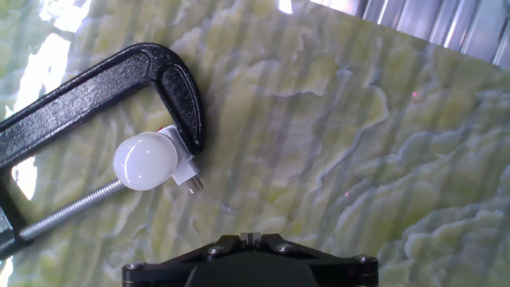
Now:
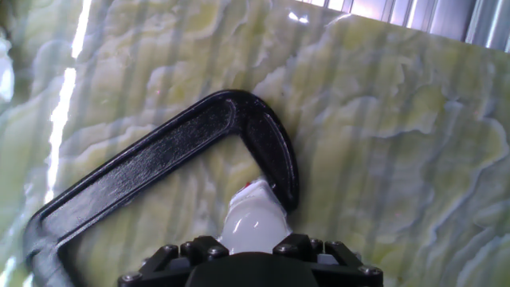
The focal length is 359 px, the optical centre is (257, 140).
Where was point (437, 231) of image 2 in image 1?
[322, 179]
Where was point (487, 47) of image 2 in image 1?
[378, 23]
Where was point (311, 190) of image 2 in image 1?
[219, 138]
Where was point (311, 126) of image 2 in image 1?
[222, 82]
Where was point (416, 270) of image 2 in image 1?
[303, 212]
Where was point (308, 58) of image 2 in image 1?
[222, 21]
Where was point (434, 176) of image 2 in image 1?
[323, 133]
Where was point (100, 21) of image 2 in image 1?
out of view
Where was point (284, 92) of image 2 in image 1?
[199, 50]
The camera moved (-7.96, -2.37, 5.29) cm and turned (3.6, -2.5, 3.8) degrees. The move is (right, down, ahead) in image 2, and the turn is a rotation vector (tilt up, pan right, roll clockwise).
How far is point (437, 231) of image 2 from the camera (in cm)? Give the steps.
Match in image 1: (322, 179)
Lens distortion: small
With the camera's turn undone = (322, 179) rotated by (-3.6, 2.5, -3.8) degrees = (342, 197)
Parallax in x = 342 - 437 = -95 px
Pixels from centre = 342 - 257 = 85 px
Depth = (focal length × move right - pixels from centre × move ahead) / parallax = (359 × (-7.96) - 85 × 5.29) / (-95) = (-2857.64 - 449.65) / (-95) = -3307.29 / (-95) = 34.8 cm
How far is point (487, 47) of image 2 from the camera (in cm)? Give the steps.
Match in image 1: (378, 23)
Lens distortion: small
With the camera's turn undone = (378, 23) rotated by (-3.6, 2.5, -3.8) degrees = (386, 38)
Parallax in x = 386 - 487 = -101 px
Pixels from centre = 386 - 257 = 129 px
Depth = (focal length × move right - pixels from centre × move ahead) / parallax = (359 × (-7.96) - 129 × 5.29) / (-101) = (-2857.64 - 682.41) / (-101) = -3540.05 / (-101) = 35.1 cm
